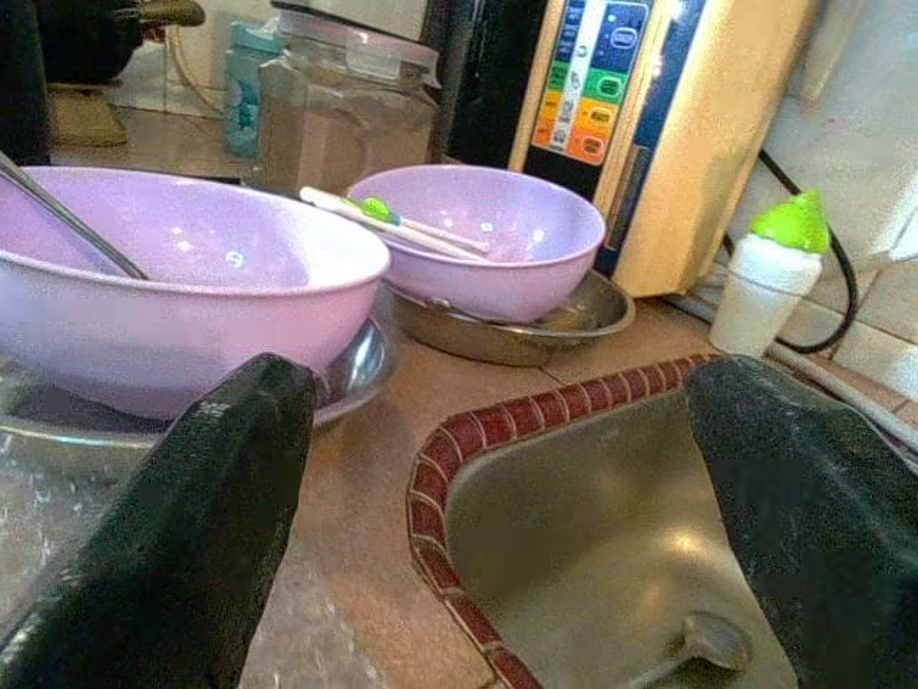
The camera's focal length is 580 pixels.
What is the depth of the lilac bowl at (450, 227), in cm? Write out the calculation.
Real size: about 14.0 cm
Opposite edges: (349, 194), (585, 273)
Size in pixels = sqrt((585 - 349)^2 + (273 - 194)^2) = 249 px
Distance from the camera = focal length * real size / size in pixels = 580 * 14.0 / 249 = 32.6 cm
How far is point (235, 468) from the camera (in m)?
0.066
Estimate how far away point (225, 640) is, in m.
0.066
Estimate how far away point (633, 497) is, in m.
0.389
